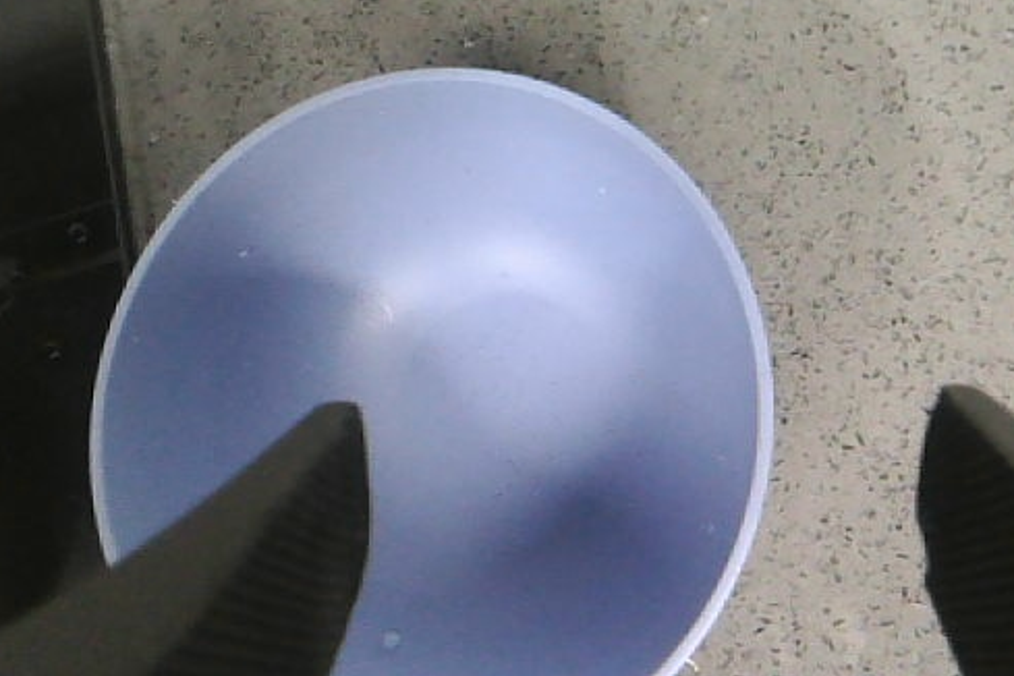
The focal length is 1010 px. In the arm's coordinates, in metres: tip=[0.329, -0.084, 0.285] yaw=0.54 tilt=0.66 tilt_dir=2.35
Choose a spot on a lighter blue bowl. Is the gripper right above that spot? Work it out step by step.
Lighter blue bowl: at (453, 249)
Going straight down, the gripper lands at: (740, 470)
Gap right in the picture ≈ -0.082 m
Gap up in the picture ≈ 0.063 m
Picture right, in the arm's axes = (cos(yaw), sin(yaw)) = (cos(0.54), sin(0.54)) = (0.858, 0.514)
Picture up, in the arm's axes = (-sin(yaw), cos(yaw)) = (-0.514, 0.858)
Move = gap right × picture right + gap up × picture up = -0.082 × (0.858, 0.514) + 0.063 × (-0.514, 0.858) = (-0.103, 0.012) m
Target = tip + move = (0.329, -0.084) + (-0.103, 0.012) = (0.226, -0.072) m
Length of the move = √((-0.103)² + 0.012²) = 0.104 m
Lined up (within 0.02 m)? 0.104 ≥ 0.02, so no
